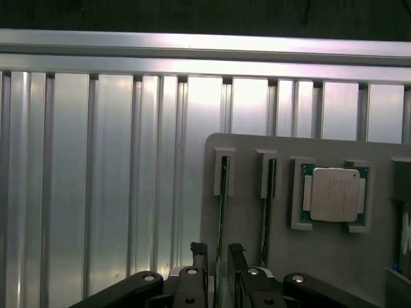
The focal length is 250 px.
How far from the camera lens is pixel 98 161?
224mm

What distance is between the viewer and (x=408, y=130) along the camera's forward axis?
0.222 m

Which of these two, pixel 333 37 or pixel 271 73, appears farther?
pixel 333 37

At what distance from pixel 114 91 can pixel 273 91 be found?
0.142 m

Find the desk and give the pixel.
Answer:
[115,179]

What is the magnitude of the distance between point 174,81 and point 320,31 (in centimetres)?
107.3

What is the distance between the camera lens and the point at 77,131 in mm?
224

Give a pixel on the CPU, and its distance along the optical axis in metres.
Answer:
[334, 195], 0.199 metres

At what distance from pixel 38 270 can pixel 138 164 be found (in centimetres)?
13.2

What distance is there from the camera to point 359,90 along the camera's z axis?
22.3cm

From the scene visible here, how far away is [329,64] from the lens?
22.1 cm

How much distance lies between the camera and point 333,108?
0.720 ft

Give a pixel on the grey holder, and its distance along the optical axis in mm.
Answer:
(251, 144), 216 mm

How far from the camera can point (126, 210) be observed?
0.224m

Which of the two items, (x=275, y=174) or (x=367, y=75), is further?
(x=367, y=75)

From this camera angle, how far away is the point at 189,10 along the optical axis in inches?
41.26

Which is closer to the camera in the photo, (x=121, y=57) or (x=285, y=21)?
(x=121, y=57)

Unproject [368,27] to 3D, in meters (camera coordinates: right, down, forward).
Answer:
(0.685, -0.542, 1.048)

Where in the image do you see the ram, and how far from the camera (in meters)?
(223, 192), 0.191 meters

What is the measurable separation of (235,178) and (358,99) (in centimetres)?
13.1

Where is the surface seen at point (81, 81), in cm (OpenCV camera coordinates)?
(-11.0, -6.7, 22.3)
